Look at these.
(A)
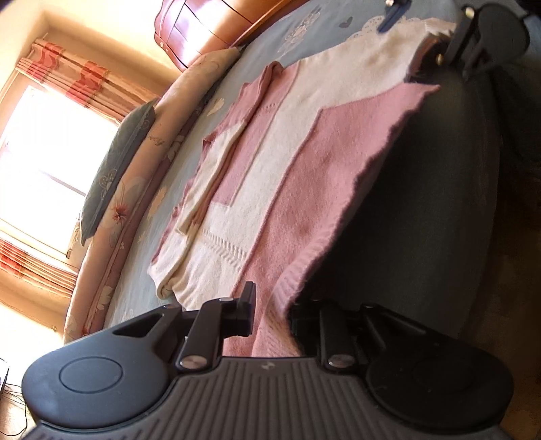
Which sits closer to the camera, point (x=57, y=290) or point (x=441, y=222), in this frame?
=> Point (x=441, y=222)
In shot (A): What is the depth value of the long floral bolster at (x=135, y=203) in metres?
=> 0.911 meters
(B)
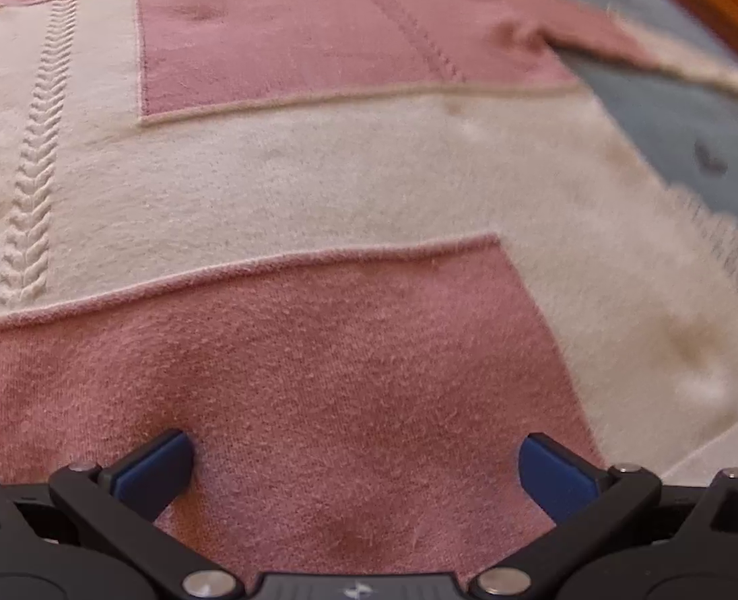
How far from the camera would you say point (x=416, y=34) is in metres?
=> 0.298 meters
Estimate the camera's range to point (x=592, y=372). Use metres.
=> 0.184 meters
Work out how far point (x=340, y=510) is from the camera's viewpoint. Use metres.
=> 0.138 meters
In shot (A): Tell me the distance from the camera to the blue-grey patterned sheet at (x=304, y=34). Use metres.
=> 0.451 meters
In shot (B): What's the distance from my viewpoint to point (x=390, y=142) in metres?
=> 0.229 meters
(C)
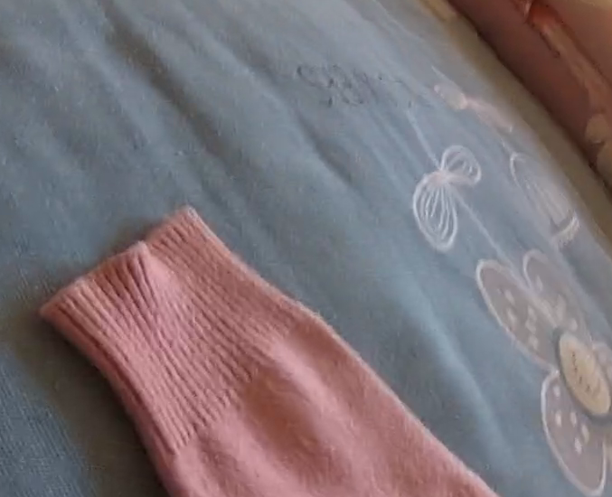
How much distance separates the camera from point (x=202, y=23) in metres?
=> 0.324 meters
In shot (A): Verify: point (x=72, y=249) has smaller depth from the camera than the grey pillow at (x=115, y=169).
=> No
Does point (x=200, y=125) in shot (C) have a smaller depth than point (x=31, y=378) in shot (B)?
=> No
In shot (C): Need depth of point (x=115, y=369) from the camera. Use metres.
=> 0.161 meters
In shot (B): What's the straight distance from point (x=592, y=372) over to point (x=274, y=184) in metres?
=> 0.149 meters
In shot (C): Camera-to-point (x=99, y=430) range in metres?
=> 0.153 meters
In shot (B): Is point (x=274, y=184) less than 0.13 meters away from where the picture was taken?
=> No
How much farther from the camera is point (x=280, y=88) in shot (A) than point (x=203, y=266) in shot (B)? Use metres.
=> 0.204 meters
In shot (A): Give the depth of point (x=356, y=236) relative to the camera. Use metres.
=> 0.168 meters
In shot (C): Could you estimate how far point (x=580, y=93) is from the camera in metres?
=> 0.773 meters
